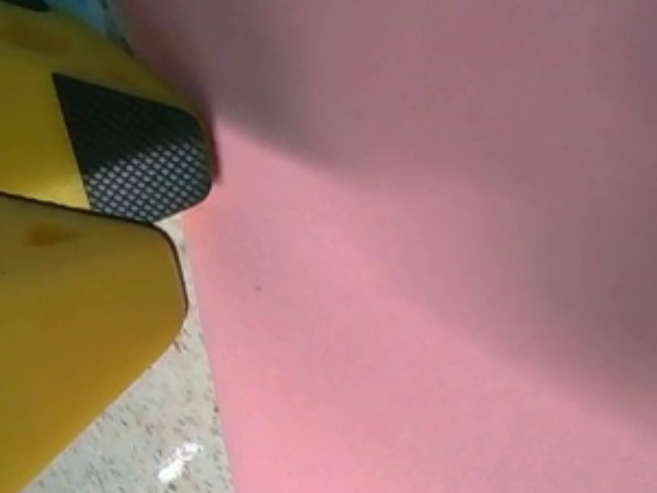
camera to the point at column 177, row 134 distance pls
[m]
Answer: It's 0.135 m away.
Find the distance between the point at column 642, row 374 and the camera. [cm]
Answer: I'd estimate 8.8 cm.
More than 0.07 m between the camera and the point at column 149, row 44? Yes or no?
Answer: yes
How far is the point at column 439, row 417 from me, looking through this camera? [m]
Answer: Approximately 0.120 m.
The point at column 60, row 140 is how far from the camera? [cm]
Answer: I'd estimate 13.6 cm.
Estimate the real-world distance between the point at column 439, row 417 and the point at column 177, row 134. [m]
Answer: Around 0.058 m, point to point.
